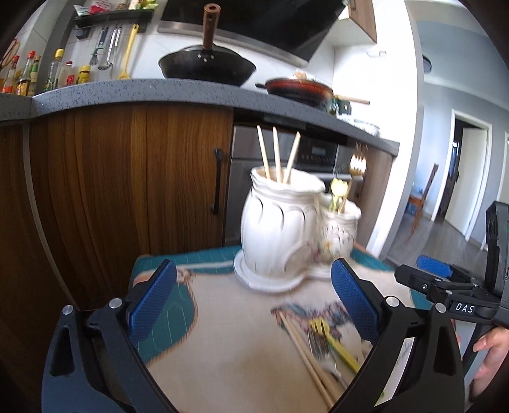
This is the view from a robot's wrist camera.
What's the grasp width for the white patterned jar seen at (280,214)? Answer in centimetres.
around 8.7 centimetres
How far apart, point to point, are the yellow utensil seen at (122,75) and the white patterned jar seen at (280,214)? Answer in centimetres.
around 91.4 centimetres
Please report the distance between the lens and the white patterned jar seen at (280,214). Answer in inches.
around 7.7 inches
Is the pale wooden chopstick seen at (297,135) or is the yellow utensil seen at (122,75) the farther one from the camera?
the yellow utensil
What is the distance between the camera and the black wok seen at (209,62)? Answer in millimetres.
around 451 millimetres
